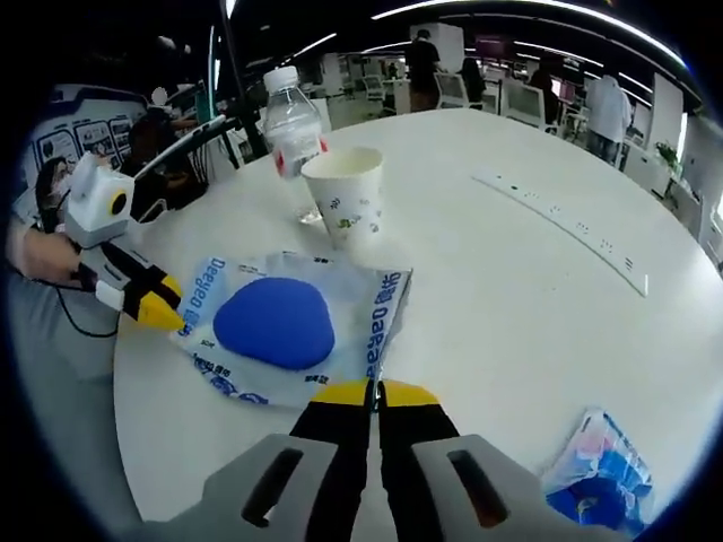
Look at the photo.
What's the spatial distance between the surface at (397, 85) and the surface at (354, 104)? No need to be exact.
136 cm
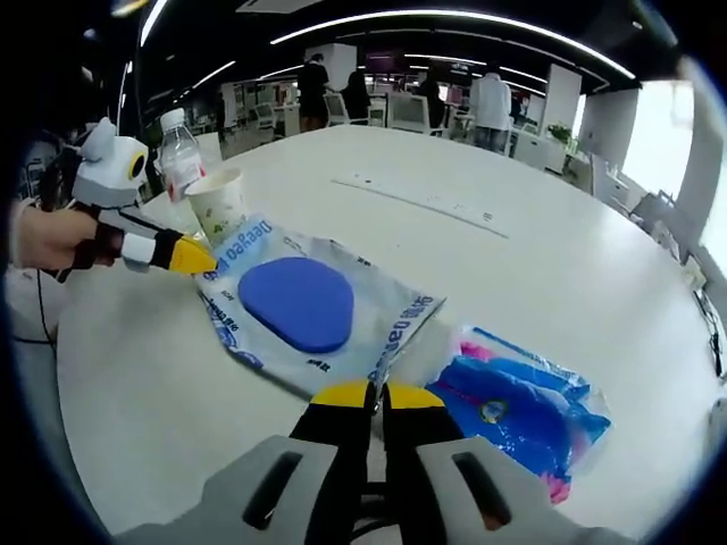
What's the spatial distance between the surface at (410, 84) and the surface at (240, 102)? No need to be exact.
409 cm
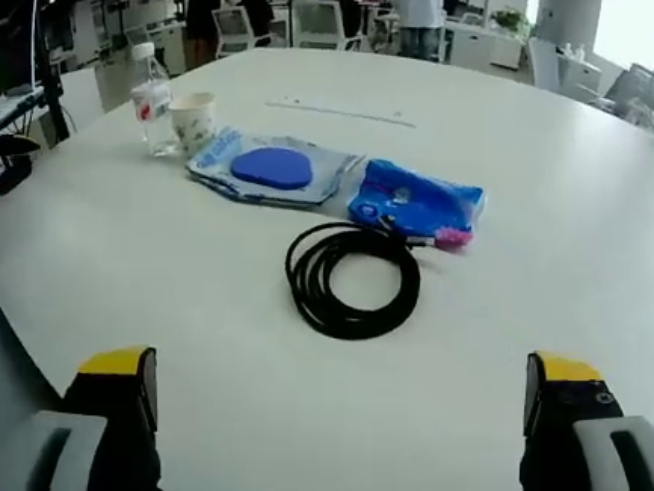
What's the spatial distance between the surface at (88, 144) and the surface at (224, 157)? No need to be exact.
38 cm
